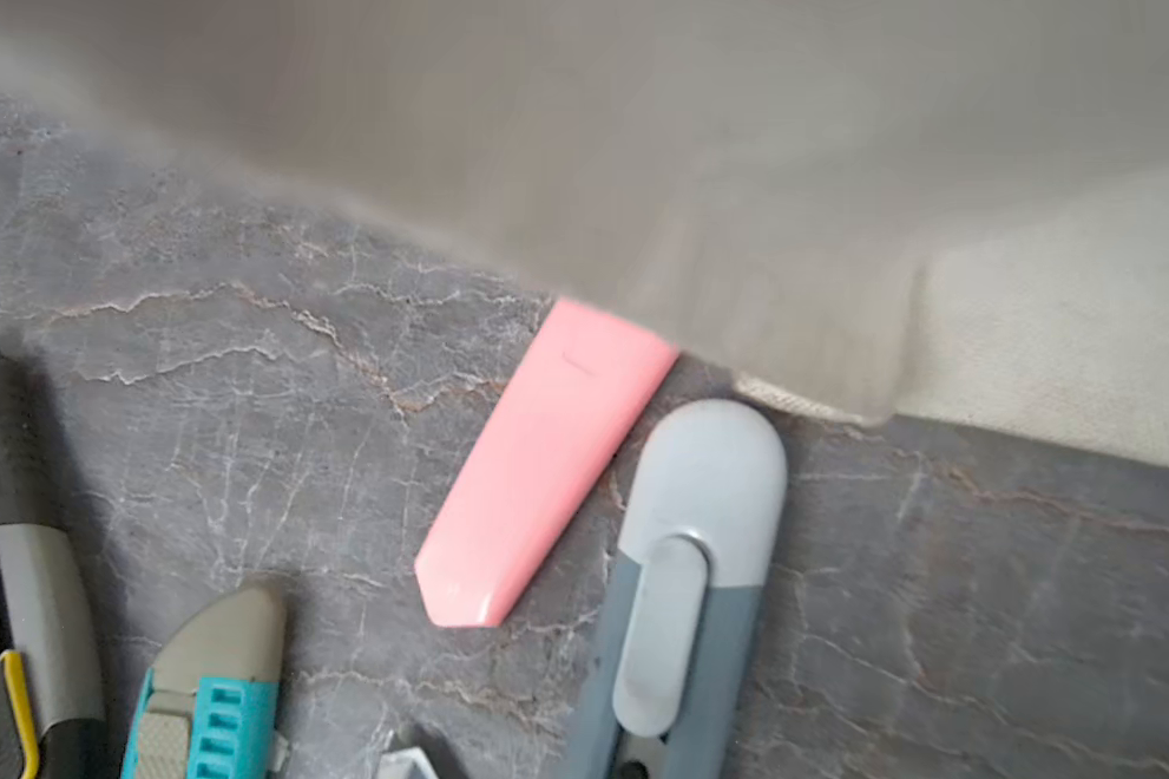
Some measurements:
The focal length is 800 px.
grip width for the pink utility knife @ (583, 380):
1.0 inches
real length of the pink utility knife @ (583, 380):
2.8 inches
